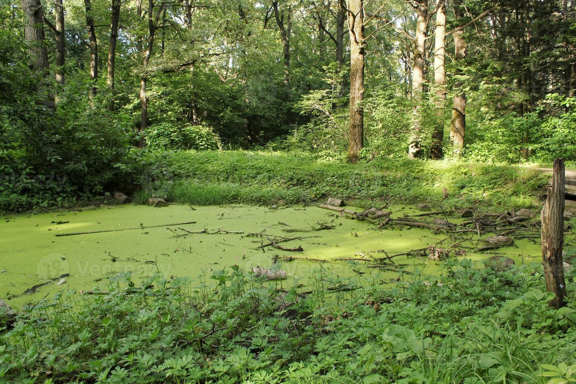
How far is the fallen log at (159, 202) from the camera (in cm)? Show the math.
Edge pixels: (147, 203), (167, 203)
Physical size ~ 32.6 cm
Size in pixels = 167 - 147 = 20 px
Focal length ~ 370 px
Distance = focal length * physical size / size in pixels = 370 * 32.6 / 20 = 603.1 cm
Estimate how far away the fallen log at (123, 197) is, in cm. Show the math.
Edge pixels: (114, 192), (130, 202)
Physical size ~ 32.2 cm
Size in pixels = sqrt((130 - 114)**2 + (202 - 192)**2) = 19 px
Distance = focal length * physical size / size in pixels = 370 * 32.2 / 19 = 627.1 cm
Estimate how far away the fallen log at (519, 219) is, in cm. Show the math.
Edge pixels: (508, 221), (530, 218)
Physical size ~ 27.2 cm
Size in pixels = sqrt((530 - 508)**2 + (221 - 218)**2) = 22 px
Distance = focal length * physical size / size in pixels = 370 * 27.2 / 22 = 457.5 cm
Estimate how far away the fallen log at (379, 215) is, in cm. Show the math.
Edge pixels: (368, 216), (392, 212)
Physical size ~ 31.1 cm
Size in pixels = sqrt((392 - 368)**2 + (216 - 212)**2) = 24 px
Distance = focal length * physical size / size in pixels = 370 * 31.1 / 24 = 479.5 cm
